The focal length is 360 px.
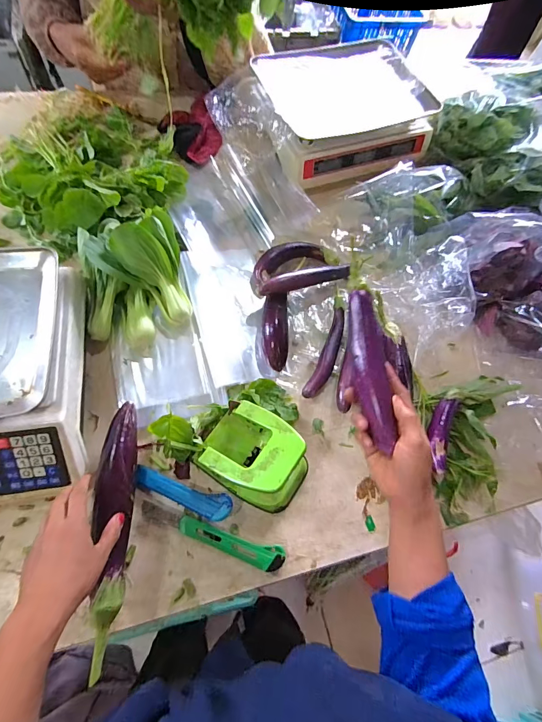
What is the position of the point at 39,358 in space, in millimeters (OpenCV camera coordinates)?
(-278, -4, 436)

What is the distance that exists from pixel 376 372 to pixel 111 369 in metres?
0.405

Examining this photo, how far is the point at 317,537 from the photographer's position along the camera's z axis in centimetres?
50.5

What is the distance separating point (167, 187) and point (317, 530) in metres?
0.637

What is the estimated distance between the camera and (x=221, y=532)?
0.481 metres

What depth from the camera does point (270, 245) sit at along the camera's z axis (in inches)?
26.18

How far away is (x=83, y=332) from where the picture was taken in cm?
52.0

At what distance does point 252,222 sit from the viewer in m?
0.689

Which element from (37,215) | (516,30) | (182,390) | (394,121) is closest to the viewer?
(182,390)

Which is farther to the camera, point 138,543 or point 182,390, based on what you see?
point 182,390

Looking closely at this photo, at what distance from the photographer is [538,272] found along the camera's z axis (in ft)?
1.996

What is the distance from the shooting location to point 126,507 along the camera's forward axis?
1.468ft

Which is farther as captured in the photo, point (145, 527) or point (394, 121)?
point (394, 121)

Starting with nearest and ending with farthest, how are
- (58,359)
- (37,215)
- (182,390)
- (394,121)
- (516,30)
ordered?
(58,359), (182,390), (37,215), (394,121), (516,30)

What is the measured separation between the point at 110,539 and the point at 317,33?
2502mm

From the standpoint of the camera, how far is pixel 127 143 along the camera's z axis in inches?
29.15

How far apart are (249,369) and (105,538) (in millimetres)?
294

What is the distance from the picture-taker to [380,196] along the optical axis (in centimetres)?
67.2

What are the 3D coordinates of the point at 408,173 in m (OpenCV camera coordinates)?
(0.245, -0.335, 0.648)

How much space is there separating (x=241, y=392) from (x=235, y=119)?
0.529 meters

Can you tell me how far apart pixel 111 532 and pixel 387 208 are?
2.206 ft

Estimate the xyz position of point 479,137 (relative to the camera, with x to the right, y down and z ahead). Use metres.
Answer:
(0.410, -0.439, 0.713)
